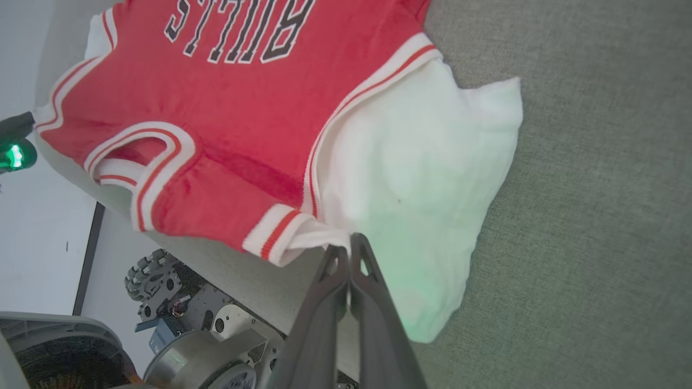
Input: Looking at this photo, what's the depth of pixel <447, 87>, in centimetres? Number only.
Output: 13.6
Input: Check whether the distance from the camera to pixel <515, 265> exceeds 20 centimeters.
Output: no
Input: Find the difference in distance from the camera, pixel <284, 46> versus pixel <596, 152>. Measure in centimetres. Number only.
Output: 5.4
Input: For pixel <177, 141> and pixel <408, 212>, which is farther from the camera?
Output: pixel <177, 141>
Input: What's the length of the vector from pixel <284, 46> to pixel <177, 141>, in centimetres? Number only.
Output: 9.9
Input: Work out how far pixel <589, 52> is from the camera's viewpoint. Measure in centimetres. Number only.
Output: 12.5
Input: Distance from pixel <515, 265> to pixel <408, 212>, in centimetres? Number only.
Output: 6.0
